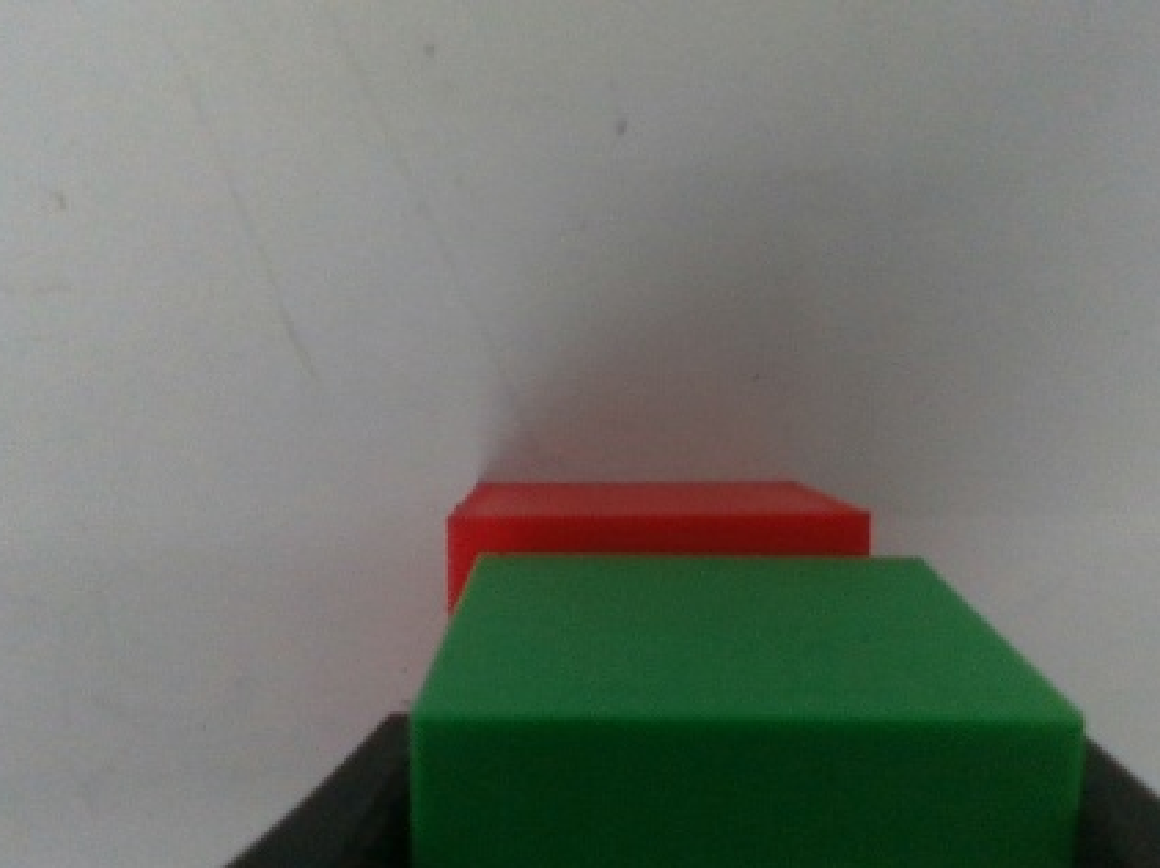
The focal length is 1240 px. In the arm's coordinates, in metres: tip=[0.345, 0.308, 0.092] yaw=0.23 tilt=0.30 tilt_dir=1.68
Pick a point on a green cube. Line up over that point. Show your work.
Green cube: at (746, 751)
Where the gripper would land: (715, 823)
Offset right in the picture ≈ 0.000 m
Offset up in the picture ≈ 0.012 m
Picture right, in the arm's axes = (cos(yaw), sin(yaw)) = (cos(0.23), sin(0.23)) = (0.974, 0.228)
Picture up, in the arm's axes = (-sin(yaw), cos(yaw)) = (-0.228, 0.974)
Move = offset right × picture right + offset up × picture up = 0.000 × (0.974, 0.228) + 0.012 × (-0.228, 0.974) = (-0.003, 0.012) m
New position = tip + move = (0.345, 0.308) + (-0.003, 0.012) = (0.342, 0.320) m
Distance to move = √((-0.003)² + 0.012²) = 0.012 m
Lined up before moving (within 0.02 m)? 0.012 < 0.02, so yes
